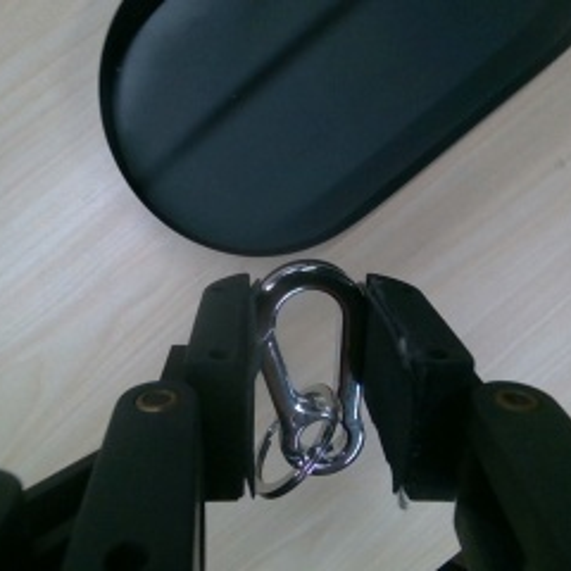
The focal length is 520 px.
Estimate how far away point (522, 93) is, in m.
0.281
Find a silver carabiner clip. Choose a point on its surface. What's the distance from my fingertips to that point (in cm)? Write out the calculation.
Where the fingertips would meet: at (303, 320), depth ≈ 11.4 cm
Silver carabiner clip: at (324, 408), depth ≈ 12.2 cm
Ahead = object depth - fingertip depth = 12.2 - 11.4 = 0.8 cm
Right of the fingertips ≈ 0.6 cm
Down from the fingertips ≈ 2.1 cm
Total distance = √(ahead² + right² + down²) = √(0.8² + 0.6² + 2.1²) = 2.3 cm
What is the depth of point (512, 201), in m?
0.288
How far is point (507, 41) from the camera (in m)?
0.275
